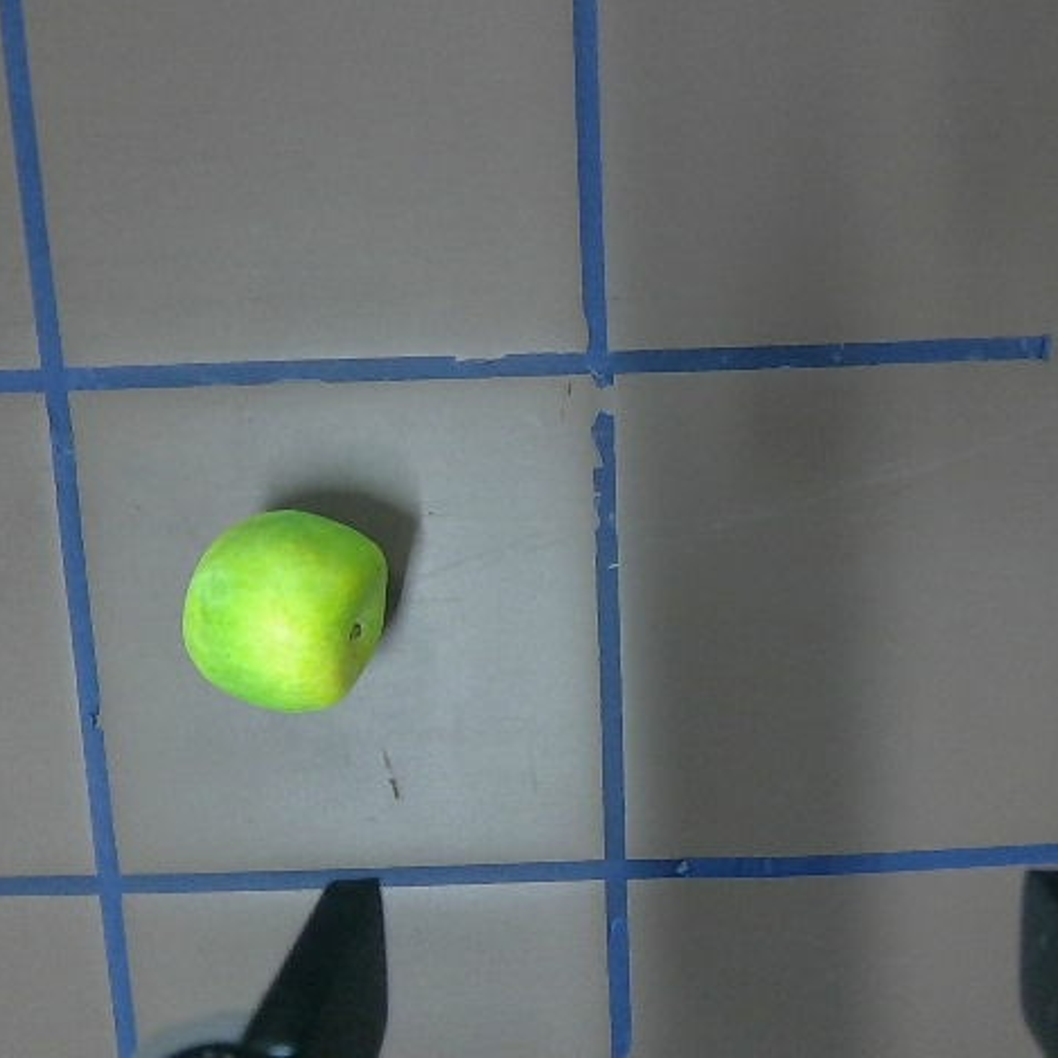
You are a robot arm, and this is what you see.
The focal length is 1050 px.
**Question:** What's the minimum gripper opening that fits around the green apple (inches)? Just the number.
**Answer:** 3.0

